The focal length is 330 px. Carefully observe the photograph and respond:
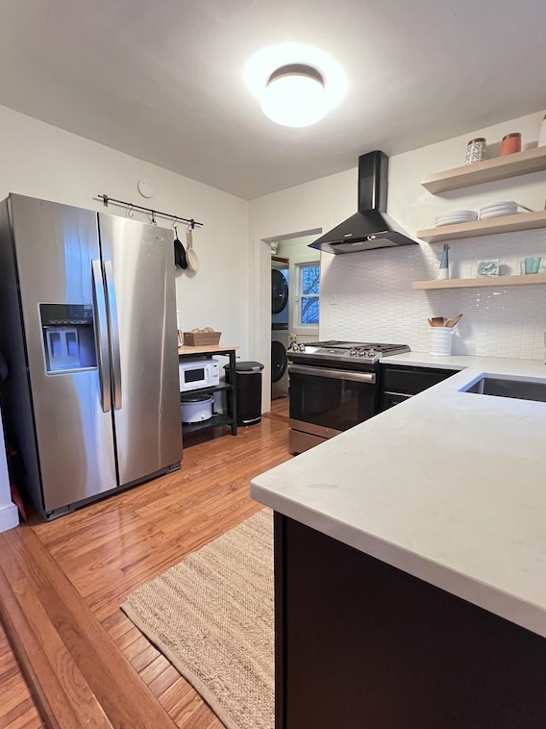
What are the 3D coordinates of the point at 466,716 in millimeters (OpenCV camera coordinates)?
(253, 460, 416)

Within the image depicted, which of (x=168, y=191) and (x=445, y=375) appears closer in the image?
(x=445, y=375)

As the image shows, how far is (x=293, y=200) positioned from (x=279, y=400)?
2.69 metres

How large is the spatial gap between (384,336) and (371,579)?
2713mm

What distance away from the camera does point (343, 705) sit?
0.54 metres

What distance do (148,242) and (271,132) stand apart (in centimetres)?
120

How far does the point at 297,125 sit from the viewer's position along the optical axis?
6.68ft

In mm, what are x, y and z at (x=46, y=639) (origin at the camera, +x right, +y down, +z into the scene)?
(-840, 1022, 1234)

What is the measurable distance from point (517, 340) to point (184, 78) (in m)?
2.68

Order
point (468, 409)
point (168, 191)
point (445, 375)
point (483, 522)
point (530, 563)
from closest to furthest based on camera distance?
point (530, 563) < point (483, 522) < point (468, 409) < point (445, 375) < point (168, 191)

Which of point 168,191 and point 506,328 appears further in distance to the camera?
point 168,191

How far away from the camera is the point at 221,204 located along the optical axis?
3663 mm

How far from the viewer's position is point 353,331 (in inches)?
126

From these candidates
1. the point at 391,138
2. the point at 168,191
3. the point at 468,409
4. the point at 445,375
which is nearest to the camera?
the point at 468,409

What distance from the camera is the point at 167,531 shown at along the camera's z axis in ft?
6.11

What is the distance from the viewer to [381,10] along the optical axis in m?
1.46

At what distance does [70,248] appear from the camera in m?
1.92

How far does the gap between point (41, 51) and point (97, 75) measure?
25 centimetres

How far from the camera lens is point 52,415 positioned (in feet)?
6.30

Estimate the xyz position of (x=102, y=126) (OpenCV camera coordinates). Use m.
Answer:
(-1.20, -1.68, 2.44)

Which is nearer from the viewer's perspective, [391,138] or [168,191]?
[391,138]

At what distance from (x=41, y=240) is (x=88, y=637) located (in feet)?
6.10

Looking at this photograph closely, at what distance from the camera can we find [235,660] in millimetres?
1159
